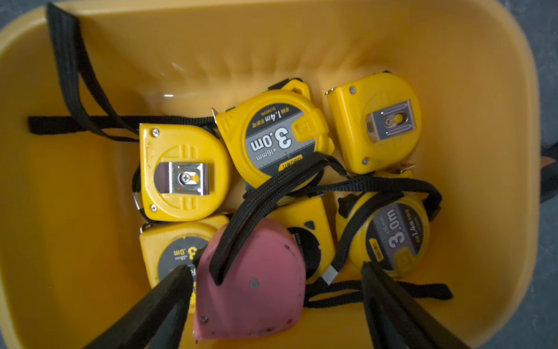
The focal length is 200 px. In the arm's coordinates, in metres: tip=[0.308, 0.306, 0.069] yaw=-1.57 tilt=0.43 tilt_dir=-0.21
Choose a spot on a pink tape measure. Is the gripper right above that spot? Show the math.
Pink tape measure: pixel (251, 283)
Spot straight below the gripper: (274, 268)
Error right in the image: about -0.012 m
Error up in the image: about -0.007 m
Image right, in the arm's axes = (cos(yaw), sin(yaw)) = (cos(-1.57), sin(-1.57)) = (0.001, -1.000)
Image up, in the arm's axes = (-sin(yaw), cos(yaw)) = (1.000, 0.001)
Move = error right * image right + error up * image up = -0.012 * (0.001, -1.000) + (-0.007) * (1.000, 0.001) = (-0.007, 0.012) m
New position = tip + move = (0.308, 0.306) + (-0.007, 0.012) = (0.301, 0.318) m
Length of the move = sqrt((-0.007)^2 + 0.012^2) = 0.014 m
Lined up (within 0.02 m)? 0.014 < 0.02, so yes
